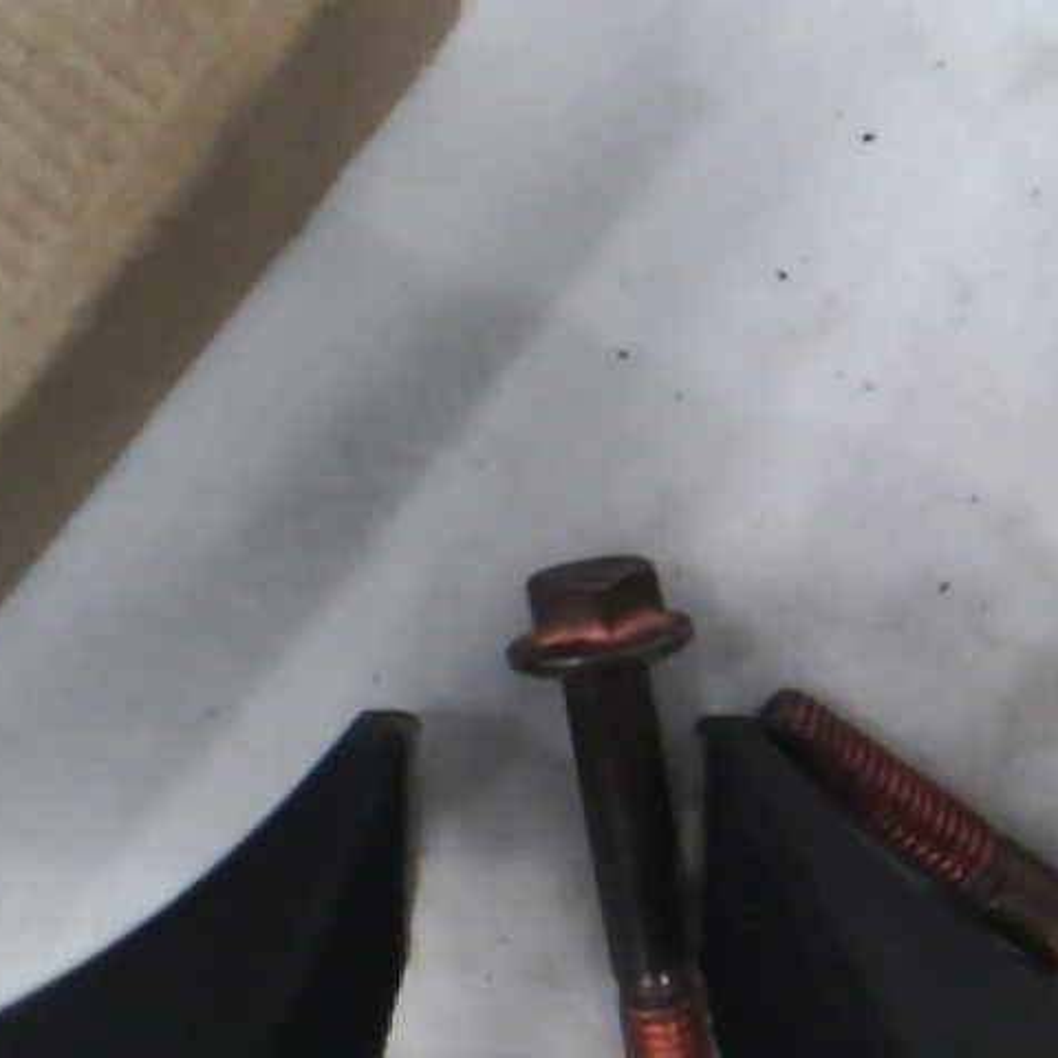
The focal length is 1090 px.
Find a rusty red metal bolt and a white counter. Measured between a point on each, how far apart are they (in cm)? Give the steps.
Rusty red metal bolt: at (616, 728), depth: about 11.8 cm
White counter: at (884, 329), depth: about 12.7 cm
Offset across the image: about 5.5 cm
Depth offset = 12.7 - 11.8 = 0.9 cm
Total distance = sqrt(offset across the image^2 + depth offset^2) = sqrt(5.5^2 + 0.9^2) = 5.6 cm
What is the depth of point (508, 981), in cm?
12.8
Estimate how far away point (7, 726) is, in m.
0.13
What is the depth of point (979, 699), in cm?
12.8
